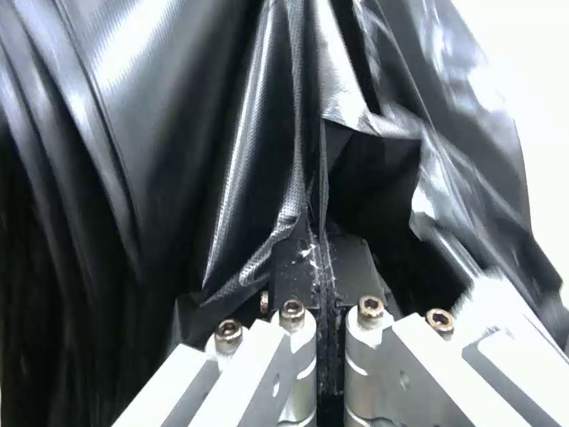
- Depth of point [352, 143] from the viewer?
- It's 0.099 m away.
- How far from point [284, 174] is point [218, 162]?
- It comes to 0.020 m.
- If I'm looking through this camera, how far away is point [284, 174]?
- About 0.104 m.
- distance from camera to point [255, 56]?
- The depth is 0.102 m.
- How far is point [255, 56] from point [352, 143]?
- Approximately 0.036 m.
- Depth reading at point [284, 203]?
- I'd estimate 0.105 m.
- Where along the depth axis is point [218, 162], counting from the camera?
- Maybe 0.100 m.
